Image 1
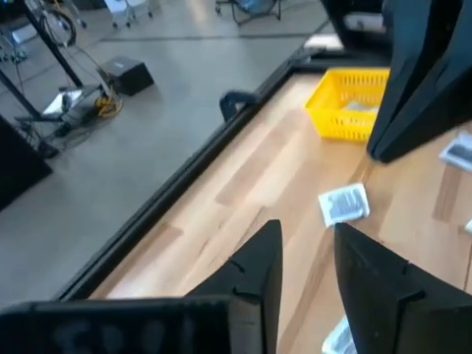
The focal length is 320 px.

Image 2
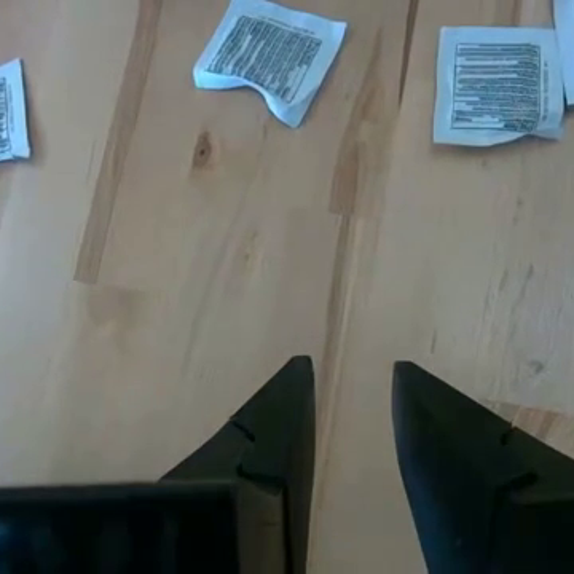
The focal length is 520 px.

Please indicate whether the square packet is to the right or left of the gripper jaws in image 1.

Right.

